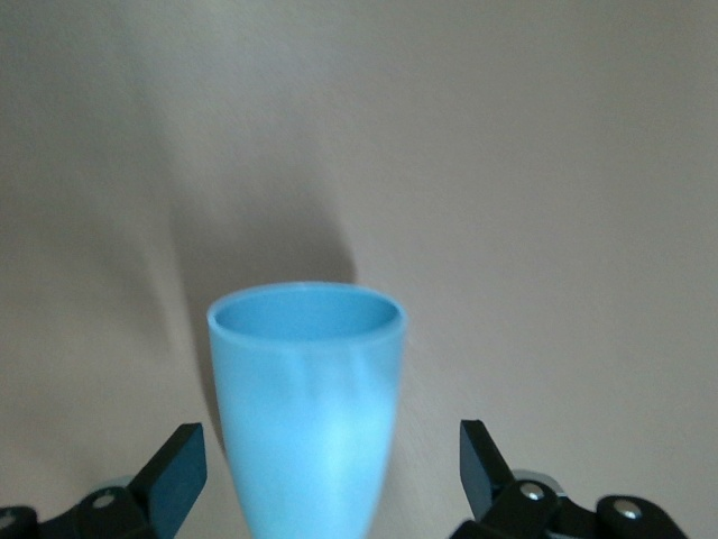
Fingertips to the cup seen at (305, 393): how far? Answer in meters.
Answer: about 0.021m
